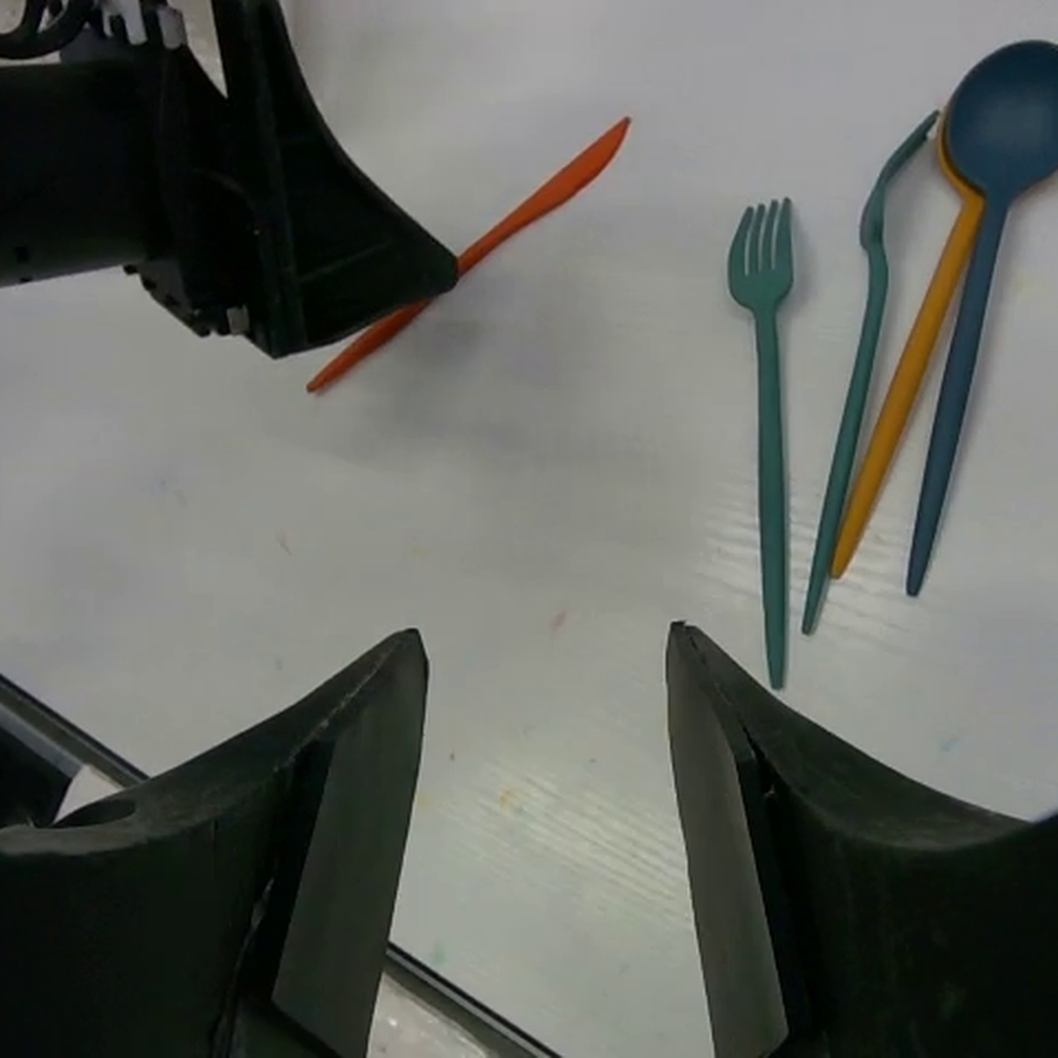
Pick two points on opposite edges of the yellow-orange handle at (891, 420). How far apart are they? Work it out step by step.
Physical span ~ 13.2 cm
Edges: (833, 576), (977, 194)
Span in pixels = sqrt((977 - 833)**2 + (576 - 194)**2) = 408 px
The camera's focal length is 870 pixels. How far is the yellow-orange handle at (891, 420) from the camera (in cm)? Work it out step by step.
Distance from the camera = focal length * physical span / span in pixels = 870 * 13.2 / 408 = 28.1 cm
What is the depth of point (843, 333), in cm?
29.8
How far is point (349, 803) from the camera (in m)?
0.10
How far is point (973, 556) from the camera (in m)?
0.26
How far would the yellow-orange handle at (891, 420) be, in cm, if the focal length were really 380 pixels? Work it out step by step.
Distance from the camera = focal length * physical span / span in pixels = 380 * 13.2 / 408 = 12.3 cm
